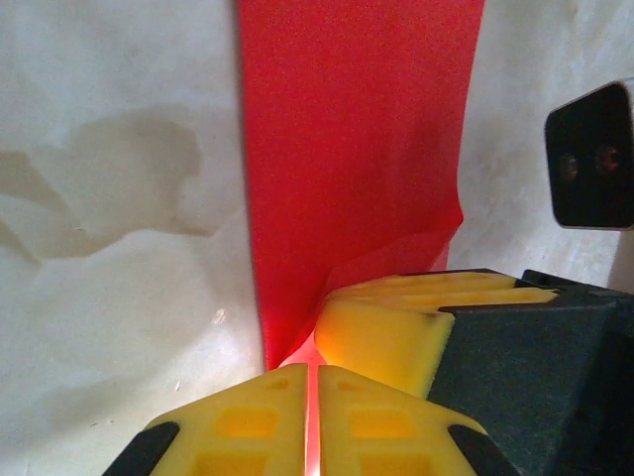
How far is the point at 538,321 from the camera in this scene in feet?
0.291

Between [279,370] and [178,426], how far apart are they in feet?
0.088

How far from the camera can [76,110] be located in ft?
0.223

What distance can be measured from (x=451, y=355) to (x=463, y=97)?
10.0 cm

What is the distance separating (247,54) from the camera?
8.5 cm

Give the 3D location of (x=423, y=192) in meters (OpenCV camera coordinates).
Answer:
(0.042, -0.018, 0.144)

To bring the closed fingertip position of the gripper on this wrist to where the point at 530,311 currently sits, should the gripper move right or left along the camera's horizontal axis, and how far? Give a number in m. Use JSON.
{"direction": "right", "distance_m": 0.050}

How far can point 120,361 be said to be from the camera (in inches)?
3.41

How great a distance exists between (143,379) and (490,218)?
167 millimetres

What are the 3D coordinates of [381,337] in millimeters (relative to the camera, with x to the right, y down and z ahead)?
(18, 25, 100)

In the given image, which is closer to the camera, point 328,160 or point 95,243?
point 95,243

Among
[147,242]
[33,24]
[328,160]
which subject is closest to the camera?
[33,24]

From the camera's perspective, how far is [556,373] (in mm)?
90

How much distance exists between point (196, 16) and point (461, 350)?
9.2 cm

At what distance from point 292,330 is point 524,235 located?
0.172 m

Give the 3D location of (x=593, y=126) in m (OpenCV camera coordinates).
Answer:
(0.088, -0.036, 0.120)

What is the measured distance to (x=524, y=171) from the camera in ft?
0.657

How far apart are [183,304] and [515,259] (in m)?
0.202

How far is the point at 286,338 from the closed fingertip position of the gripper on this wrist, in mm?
26

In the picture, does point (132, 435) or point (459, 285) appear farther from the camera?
point (459, 285)

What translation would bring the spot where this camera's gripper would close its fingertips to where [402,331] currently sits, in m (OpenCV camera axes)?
(0.022, -0.012, 0.002)

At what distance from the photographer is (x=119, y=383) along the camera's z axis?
0.088 m

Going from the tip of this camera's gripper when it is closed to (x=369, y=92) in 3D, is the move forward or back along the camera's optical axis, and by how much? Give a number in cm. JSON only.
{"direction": "forward", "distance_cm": 1.9}

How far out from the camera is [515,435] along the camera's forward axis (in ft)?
0.297

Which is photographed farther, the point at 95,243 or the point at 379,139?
the point at 379,139

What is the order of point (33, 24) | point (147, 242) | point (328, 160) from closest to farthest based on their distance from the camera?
1. point (33, 24)
2. point (147, 242)
3. point (328, 160)

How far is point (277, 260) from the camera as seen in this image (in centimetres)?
10.7
